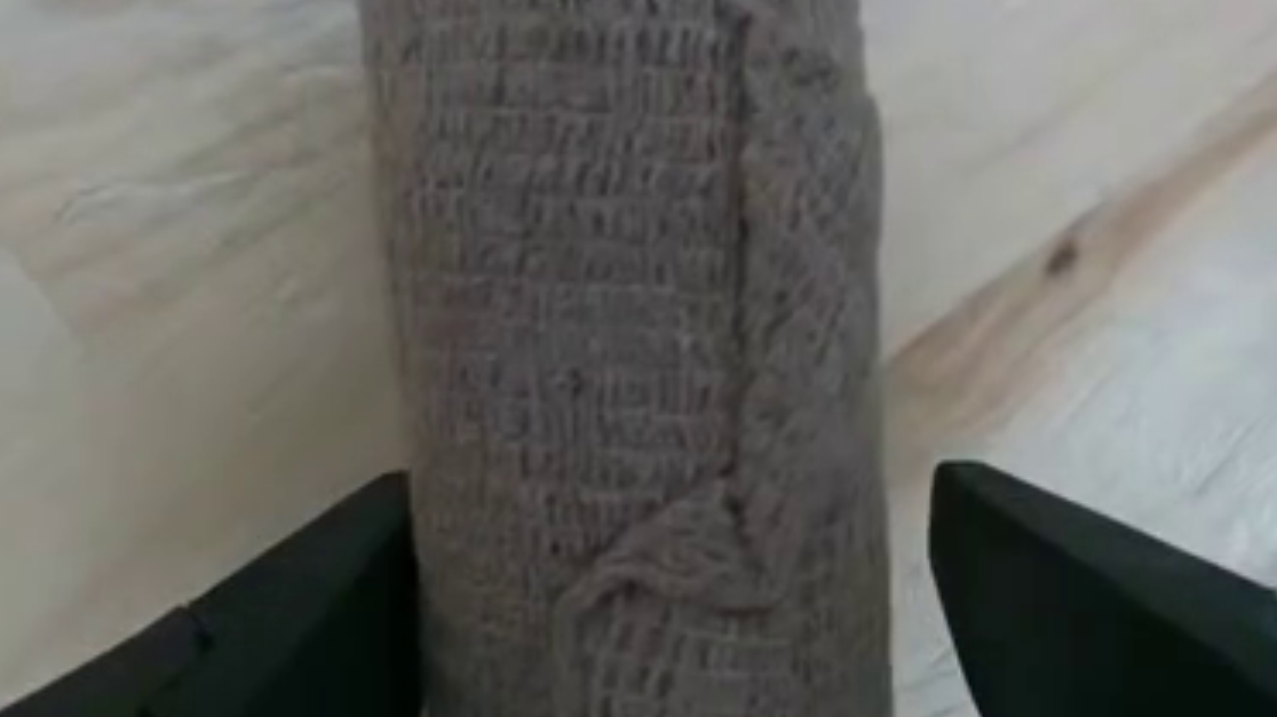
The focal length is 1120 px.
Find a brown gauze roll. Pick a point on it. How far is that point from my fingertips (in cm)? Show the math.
Where the fingertips would meet: pixel (685, 498), depth ≈ 11.0 cm
Brown gauze roll: pixel (626, 262), depth ≈ 8.1 cm
Ahead = object depth - fingertip depth = 8.1 - 11.0 = -2.9 cm
Right of the fingertips ≈ -0.7 cm
Down from the fingertips ≈ -2.2 cm
Distance = √(ahead² + right² + down²) = √((-2.9)² + (-0.7)² + (-2.2)²) = 3.7 cm
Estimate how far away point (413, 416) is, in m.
0.089
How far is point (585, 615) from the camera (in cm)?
8.4
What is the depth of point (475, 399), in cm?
8.4
